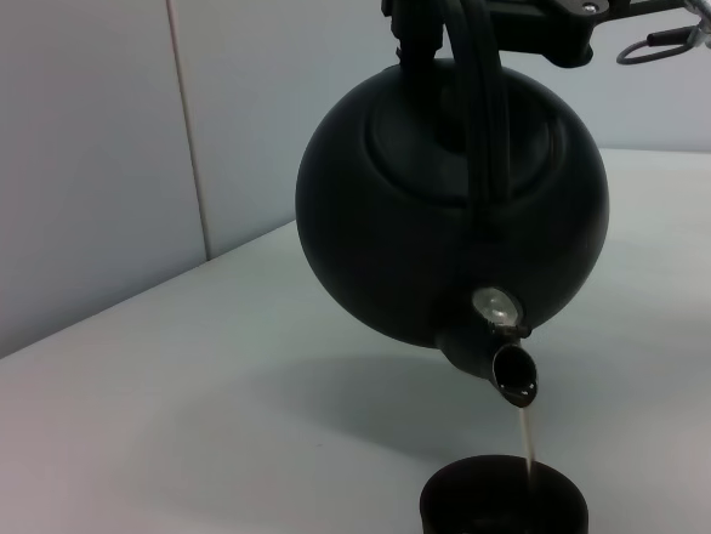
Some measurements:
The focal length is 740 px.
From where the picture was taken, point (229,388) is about 37.1 centimeters away.
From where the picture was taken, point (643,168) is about 69.1 centimeters away.
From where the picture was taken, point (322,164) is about 25.3 centimeters away.
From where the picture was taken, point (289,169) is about 61.6 centimeters away.
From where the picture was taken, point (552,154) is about 23.6 centimeters away.
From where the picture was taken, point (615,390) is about 34.1 centimeters away.
